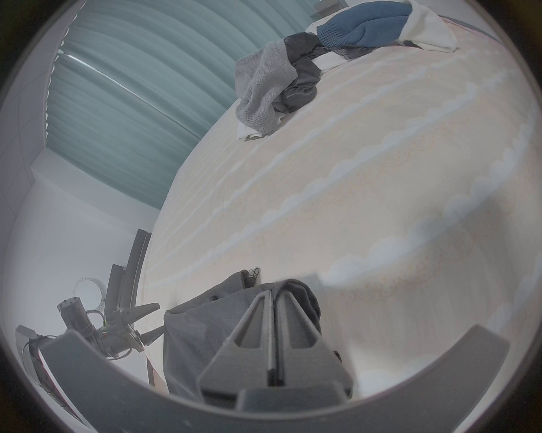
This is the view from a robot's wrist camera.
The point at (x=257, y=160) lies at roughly 0.225 m from the camera.
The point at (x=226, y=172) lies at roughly 0.289 m from the camera.
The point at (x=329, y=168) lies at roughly 0.128 m from the camera.
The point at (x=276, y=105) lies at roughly 0.209 m from the camera.
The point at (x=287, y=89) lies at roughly 0.199 m from the camera.
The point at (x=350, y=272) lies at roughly 0.085 m from the camera.
